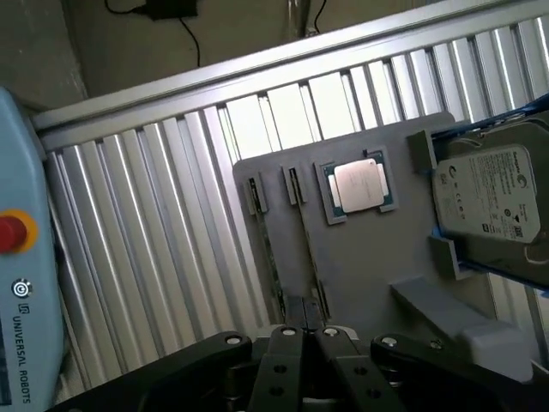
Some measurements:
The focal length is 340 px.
Tell me how far into the scene the point at <254, 253> sits, measured from the camera.
A: 32 cm
B: 59 cm
A
What depth would a depth sensor at the camera report for the ram at <268, 258>?
A: 48 cm
B: 73 cm
C: 21 cm
D: 31 cm
D
Is the distance from the camera to the point at <328, 259> greater than the distance to the point at <295, 350>?
A: Yes
B: No
A
If you measured straight from the ram at <268, 258> to the point at <295, 350> with a ruler, what would you get?
A: 11 cm
B: 45 cm
C: 91 cm
D: 22 cm
D
